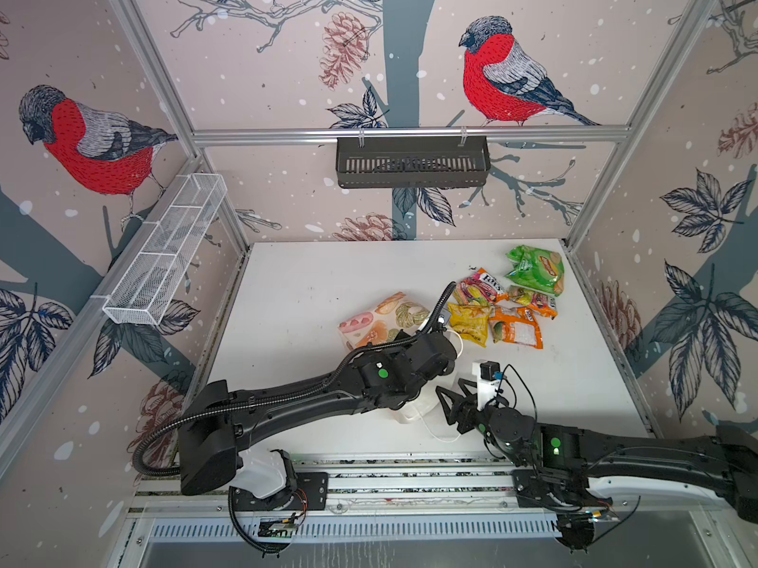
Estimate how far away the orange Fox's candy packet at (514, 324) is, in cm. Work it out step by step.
Actual span ≈ 14.7 cm
Opposite edges: (488, 320), (540, 329)
Apparent span = √((540 − 488)² + (329 − 320)²) = 53 px
Focal length ≈ 340 px
Distance = focal length × actual span / apparent span = 340 × 14.7 / 53 = 94.3 cm
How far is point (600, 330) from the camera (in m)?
1.016
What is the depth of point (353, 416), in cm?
50.5
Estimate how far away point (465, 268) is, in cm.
115.1
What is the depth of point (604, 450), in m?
0.544
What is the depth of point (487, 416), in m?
0.656
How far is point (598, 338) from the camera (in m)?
0.997
